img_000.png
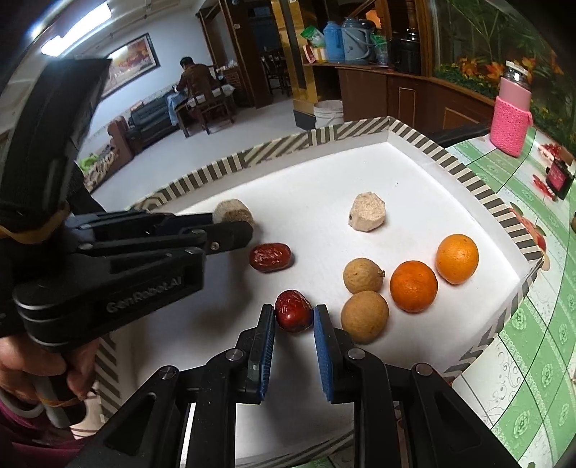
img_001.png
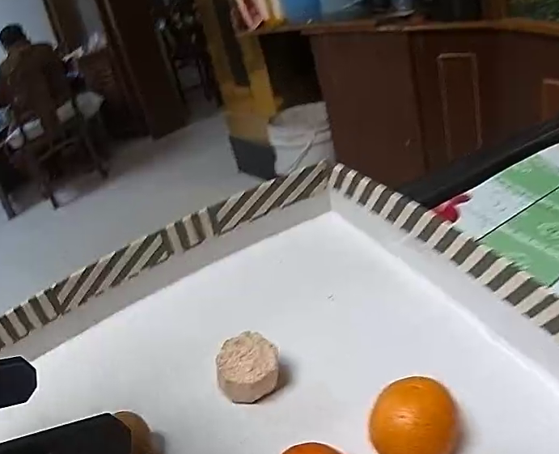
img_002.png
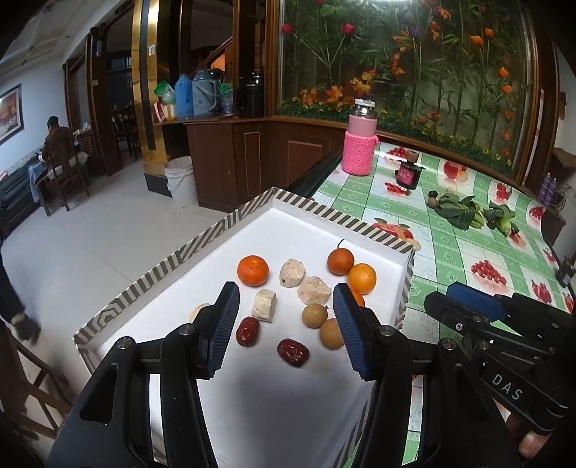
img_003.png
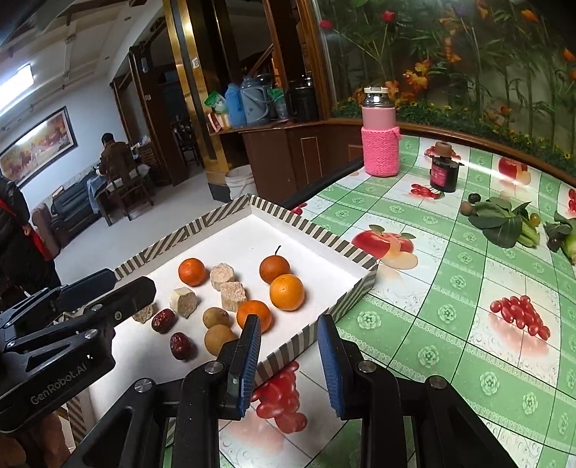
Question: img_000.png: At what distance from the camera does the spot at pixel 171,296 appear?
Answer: about 7.8 cm

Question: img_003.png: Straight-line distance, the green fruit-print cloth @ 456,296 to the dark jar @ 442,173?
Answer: about 27.0 cm

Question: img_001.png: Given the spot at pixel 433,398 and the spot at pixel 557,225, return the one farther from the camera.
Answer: the spot at pixel 557,225

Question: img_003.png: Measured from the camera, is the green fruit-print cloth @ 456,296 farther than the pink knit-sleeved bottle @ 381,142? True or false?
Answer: false

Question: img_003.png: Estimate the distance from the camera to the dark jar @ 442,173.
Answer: about 36.4 cm

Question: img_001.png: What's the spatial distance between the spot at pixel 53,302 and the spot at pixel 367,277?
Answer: about 17.1 cm

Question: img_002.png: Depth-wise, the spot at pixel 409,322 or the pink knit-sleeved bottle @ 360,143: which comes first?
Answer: the spot at pixel 409,322

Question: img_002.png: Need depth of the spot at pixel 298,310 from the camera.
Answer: about 21.2 cm

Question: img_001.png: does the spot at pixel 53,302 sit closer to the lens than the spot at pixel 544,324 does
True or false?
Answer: false

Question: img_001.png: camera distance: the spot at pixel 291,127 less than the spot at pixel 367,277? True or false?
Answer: false

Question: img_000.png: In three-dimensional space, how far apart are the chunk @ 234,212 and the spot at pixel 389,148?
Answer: about 19.9 cm

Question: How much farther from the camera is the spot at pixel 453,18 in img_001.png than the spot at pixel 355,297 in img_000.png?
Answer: 115.6 cm

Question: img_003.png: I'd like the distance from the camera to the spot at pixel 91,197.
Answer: about 253.6 cm

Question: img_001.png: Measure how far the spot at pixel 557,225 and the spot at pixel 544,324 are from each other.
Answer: about 13.5 cm

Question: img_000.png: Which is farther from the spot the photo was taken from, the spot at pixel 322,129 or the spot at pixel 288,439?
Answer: the spot at pixel 322,129

